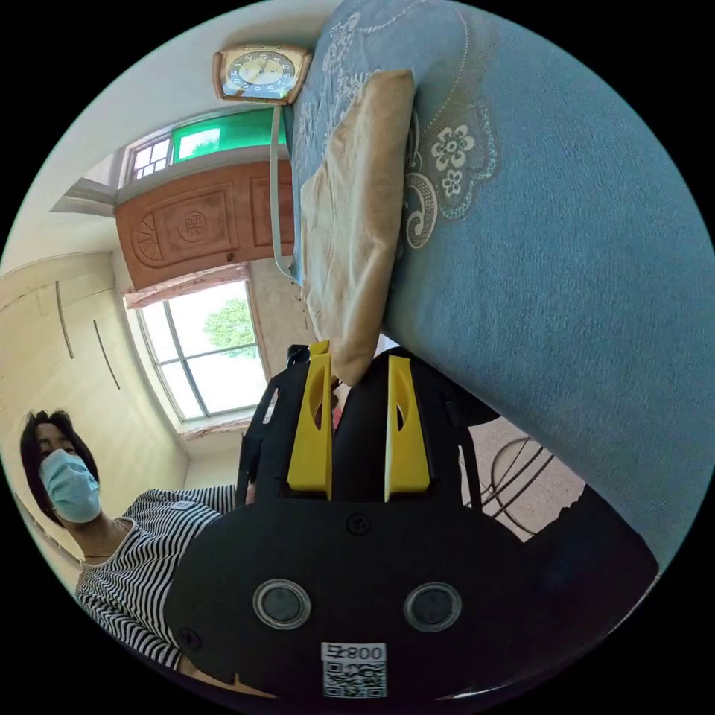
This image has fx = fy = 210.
Compute the depth of point column 199, row 417 in camera coordinates.
418 centimetres
Quick one: depth of point column 193, row 348?
350 centimetres
If I'm looking through this camera, how far away is point column 240, row 245?
215 centimetres
So how far is point column 223, row 412 from point column 204, row 447?
103 centimetres
Estimate the distance from the camera to point column 204, row 447.
410 centimetres
Distance of point column 223, row 412 from camera < 900 centimetres? Answer yes or no.
Yes
Is it point column 252, row 232 or point column 210, row 475 that's farther from the camera?
Point column 210, row 475
